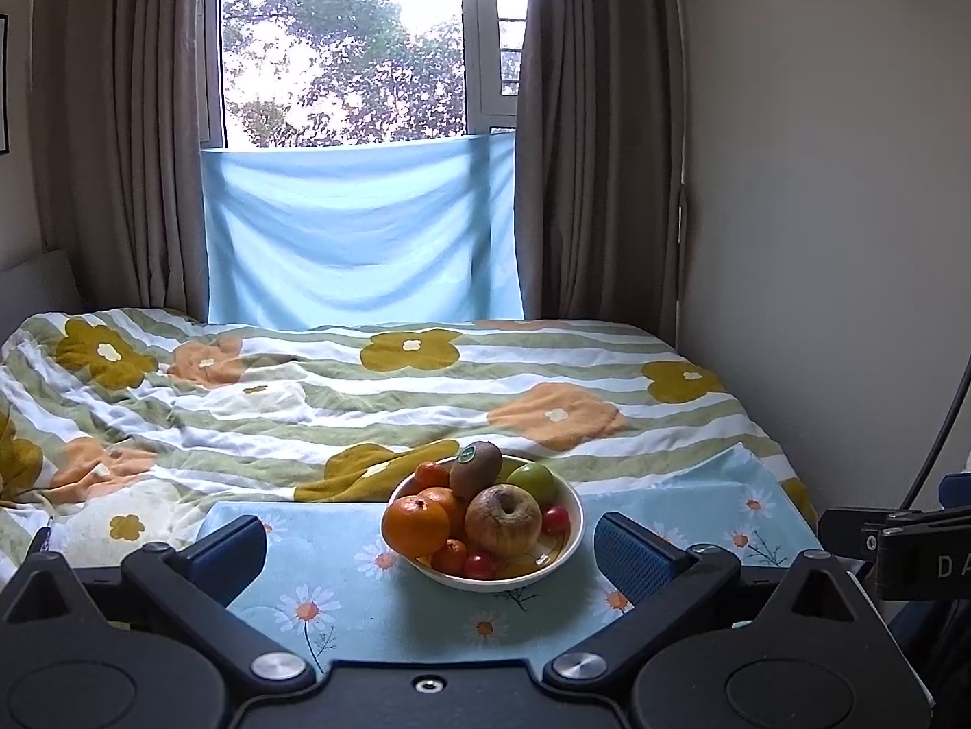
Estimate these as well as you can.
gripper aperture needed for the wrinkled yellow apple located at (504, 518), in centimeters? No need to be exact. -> 7 centimeters or so.
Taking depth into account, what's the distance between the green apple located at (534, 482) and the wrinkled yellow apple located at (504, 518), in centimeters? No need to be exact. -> ~9 centimeters
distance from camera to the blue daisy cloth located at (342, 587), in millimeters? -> 455 millimeters or so.
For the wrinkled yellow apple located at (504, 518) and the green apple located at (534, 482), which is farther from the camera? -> The green apple is farther.
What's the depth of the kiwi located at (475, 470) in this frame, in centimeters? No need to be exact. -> The kiwi located at (475, 470) sits about 49 centimeters away.
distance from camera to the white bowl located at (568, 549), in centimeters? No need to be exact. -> The depth is 45 centimeters.
